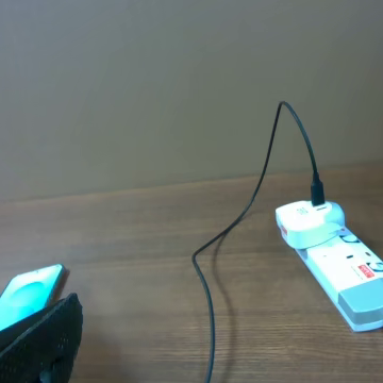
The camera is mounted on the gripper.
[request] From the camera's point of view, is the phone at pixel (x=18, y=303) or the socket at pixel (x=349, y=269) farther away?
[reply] the phone
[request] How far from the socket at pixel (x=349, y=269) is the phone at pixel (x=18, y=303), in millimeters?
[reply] roughly 371 millimeters
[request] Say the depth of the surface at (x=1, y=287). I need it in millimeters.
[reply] roughly 489 millimeters
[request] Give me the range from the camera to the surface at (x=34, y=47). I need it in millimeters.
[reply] roughly 613 millimeters
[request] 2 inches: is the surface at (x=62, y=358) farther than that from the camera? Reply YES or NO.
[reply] YES
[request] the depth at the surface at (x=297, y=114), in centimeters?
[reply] roughly 56.2 centimeters
